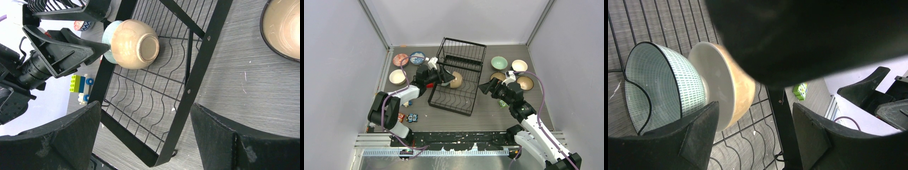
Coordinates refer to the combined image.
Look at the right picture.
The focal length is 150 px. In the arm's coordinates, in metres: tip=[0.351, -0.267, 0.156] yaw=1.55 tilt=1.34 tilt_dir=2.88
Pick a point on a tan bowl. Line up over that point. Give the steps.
Tan bowl: pixel (740, 92)
Going straight down, the gripper lands at: (738, 108)
Error right in the image ≈ -0.001 m
Error up in the image ≈ 0.017 m
Image right, in the arm's axes = (cos(yaw), sin(yaw)) = (cos(1.55), sin(1.55)) = (0.021, 1.000)
Image up, in the arm's axes = (-sin(yaw), cos(yaw)) = (-1.000, 0.021)
Move = error right × image right + error up × image up = -0.001 × (0.021, 1.000) + 0.017 × (-1.000, 0.021) = (-0.017, -0.001) m
Target = tip + move = (0.351, -0.267) + (-0.017, -0.001) = (0.334, -0.268) m
Length of the move = √((-0.017)² + (-0.001)²) = 0.017 m
Lined up to begin with (within 0.02 m)? 0.017 < 0.02, so yes
